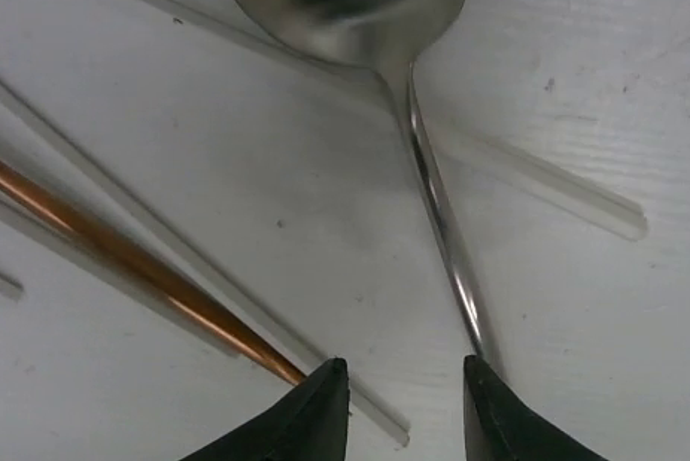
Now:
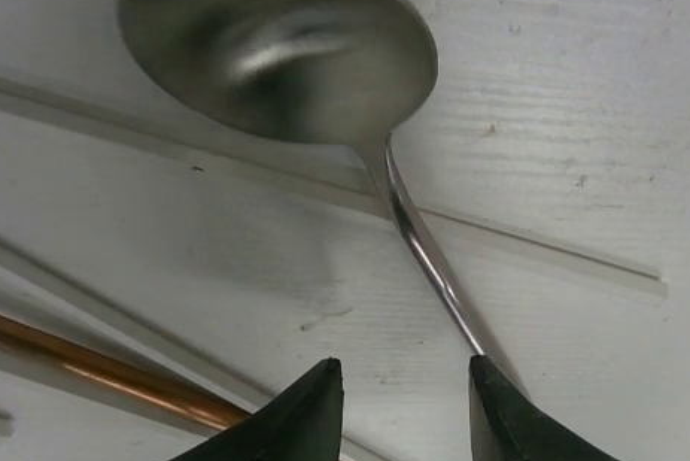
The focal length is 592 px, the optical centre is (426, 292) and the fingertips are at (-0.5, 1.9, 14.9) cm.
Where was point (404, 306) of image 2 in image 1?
[386, 218]
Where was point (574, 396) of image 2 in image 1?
[558, 348]
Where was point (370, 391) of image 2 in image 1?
[346, 309]
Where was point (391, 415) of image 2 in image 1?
[368, 342]
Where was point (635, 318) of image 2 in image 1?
[616, 259]
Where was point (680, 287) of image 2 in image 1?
[662, 225]
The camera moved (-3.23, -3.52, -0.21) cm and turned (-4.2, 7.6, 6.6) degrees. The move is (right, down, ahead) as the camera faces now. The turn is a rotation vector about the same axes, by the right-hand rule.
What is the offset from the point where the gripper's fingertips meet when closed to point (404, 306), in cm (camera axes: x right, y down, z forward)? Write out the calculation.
Match in image 1: (386, 218)
Lens distortion: small
With the camera's turn undone = (386, 218) rotated by (4.2, -7.6, -6.6) degrees = (294, 182)
Disparity in y = 182 - 306 = -124 px
Pixels from centre = 182 - 292 = -110 px
Depth = (focal length * move down - pixels from centre * move ahead) / disparity = (592 * (-3.52) - (-110) * (-0.21)) / (-124) = (-2083.84 - 23.1) / (-124) = -2106.94 / (-124) = 17.0 cm
Right of the camera = (x - centre x) * depth / focal length = (404 - 426) * 17.0 / 592 = -0.6 cm
Down from the camera = (y - centre y) * depth / focal length = (306 - 292) * 17.0 / 592 = 0.4 cm
Offset = (right, down, depth) - fingertips = (-0.6, 0.4, 17.0) - (-0.5, 1.9, 14.9) = (-0.1, -1.5, 2.1) cm
Between the fingers? no
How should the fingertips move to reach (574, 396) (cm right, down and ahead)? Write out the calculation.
Match in image 1: (558, 348)
Lens distortion: small
With the camera's turn undone = (558, 348) rotated by (4.2, -7.6, -6.6) degrees = (480, 293)
Disparity in y = 293 - 396 = -103 px
Pixels from centre = 293 - 292 = 1 px
Depth = (focal length * move down - pixels from centre * move ahead) / disparity = (592 * (-3.52) - 1 * (-0.21)) / (-103) = (-2083.84 - (-0.21)) / (-103) = -2083.63 / (-103) = 20.2 cm
Right of the camera = (x - centre x) * depth / focal length = (574 - 426) * 20.2 / 592 = 5.0 cm
Down from the camera = (y - centre y) * depth / focal length = (396 - 292) * 20.2 / 592 = 3.5 cm
Offset = (right, down, depth) - fingertips = (5.0, 3.5, 20.2) - (-0.5, 1.9, 14.9) = (5.5, 1.6, 5.3) cm
Between the fingers? no
